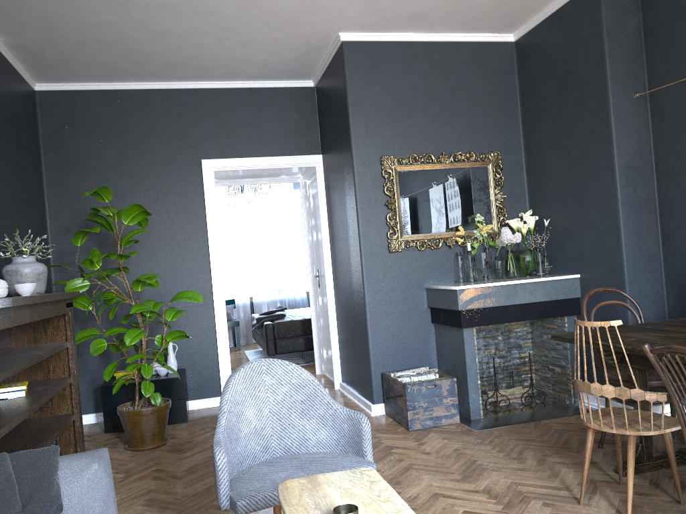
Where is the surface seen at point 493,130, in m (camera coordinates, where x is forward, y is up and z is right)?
(4.95, 1.14, 1.25)

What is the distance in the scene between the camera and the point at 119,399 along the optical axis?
4799mm

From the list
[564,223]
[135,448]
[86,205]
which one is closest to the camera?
[135,448]

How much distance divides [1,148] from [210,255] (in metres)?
1.91

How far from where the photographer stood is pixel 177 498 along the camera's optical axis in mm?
3234

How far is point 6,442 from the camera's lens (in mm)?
3283

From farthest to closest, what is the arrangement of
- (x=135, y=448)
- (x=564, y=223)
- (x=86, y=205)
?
(x=86, y=205) > (x=564, y=223) > (x=135, y=448)

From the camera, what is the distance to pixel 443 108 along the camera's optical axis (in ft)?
15.9

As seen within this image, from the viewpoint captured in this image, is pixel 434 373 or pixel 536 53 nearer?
pixel 434 373

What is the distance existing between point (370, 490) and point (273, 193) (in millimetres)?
8863

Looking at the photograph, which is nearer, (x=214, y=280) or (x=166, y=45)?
(x=166, y=45)

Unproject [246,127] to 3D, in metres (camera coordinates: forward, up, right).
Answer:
(5.61, 1.31, -0.91)

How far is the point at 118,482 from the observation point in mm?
3570

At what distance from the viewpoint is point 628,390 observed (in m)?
2.52

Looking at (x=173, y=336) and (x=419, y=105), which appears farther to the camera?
(x=419, y=105)

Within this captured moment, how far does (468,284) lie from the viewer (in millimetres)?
4409

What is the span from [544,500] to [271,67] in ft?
13.5

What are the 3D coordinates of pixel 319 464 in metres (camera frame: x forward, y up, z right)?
(2.33, -0.78, -0.09)

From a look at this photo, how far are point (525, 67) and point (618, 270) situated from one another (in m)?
1.91

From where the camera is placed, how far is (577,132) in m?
4.31

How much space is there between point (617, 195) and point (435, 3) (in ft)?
6.09

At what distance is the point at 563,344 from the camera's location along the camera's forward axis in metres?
4.51

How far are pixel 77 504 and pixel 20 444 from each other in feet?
5.02
